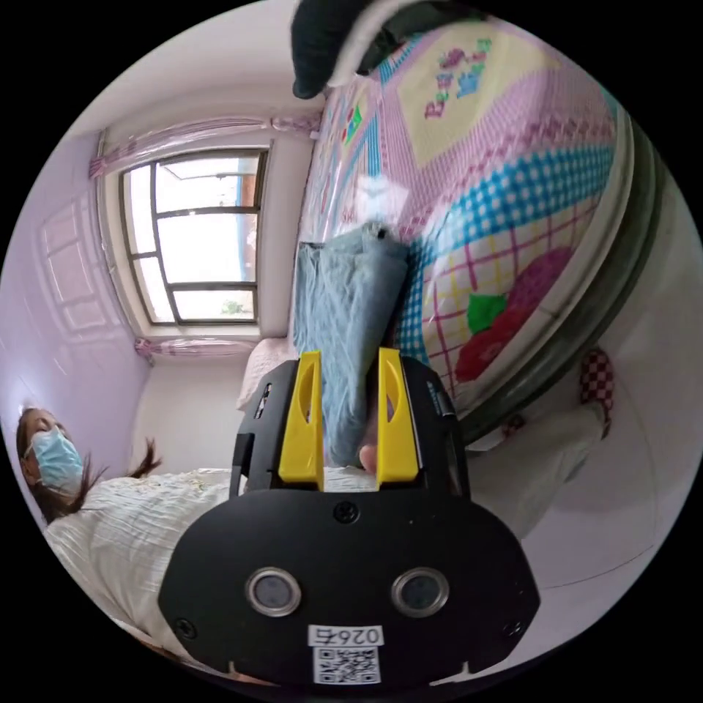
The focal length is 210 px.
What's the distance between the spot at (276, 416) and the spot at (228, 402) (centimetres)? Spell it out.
Two hundred fifty-one centimetres

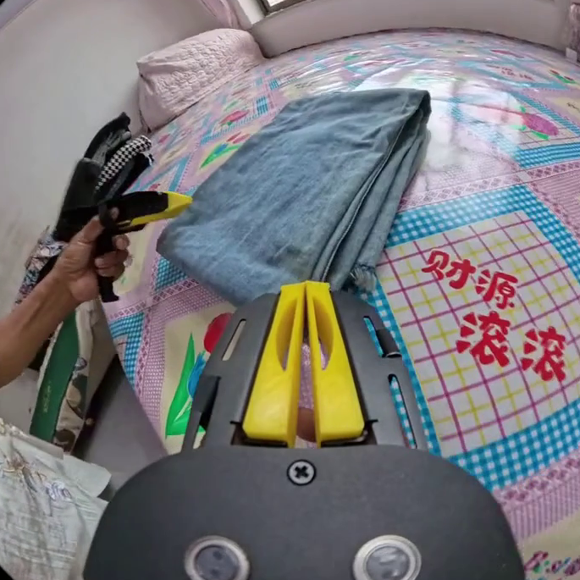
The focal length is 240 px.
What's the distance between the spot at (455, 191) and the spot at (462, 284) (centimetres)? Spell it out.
Eleven centimetres

